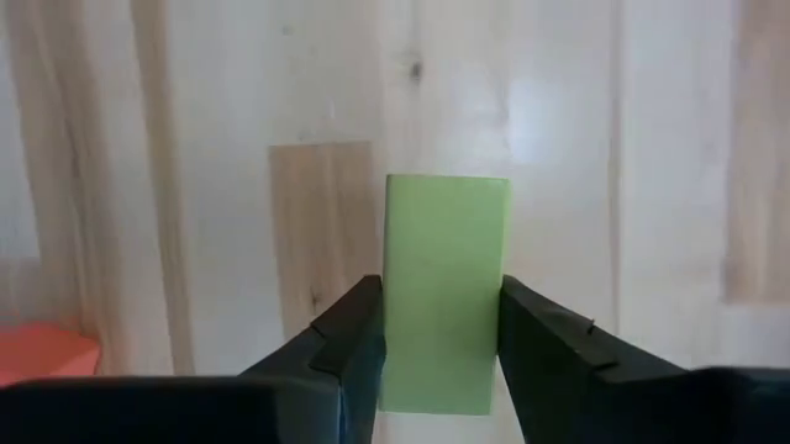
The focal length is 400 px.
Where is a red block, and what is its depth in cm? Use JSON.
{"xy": [45, 352], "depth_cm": 13.5}
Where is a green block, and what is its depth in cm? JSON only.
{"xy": [448, 211], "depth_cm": 9.4}
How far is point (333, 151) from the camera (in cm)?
14.8
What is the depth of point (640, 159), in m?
0.152
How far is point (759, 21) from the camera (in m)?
0.148
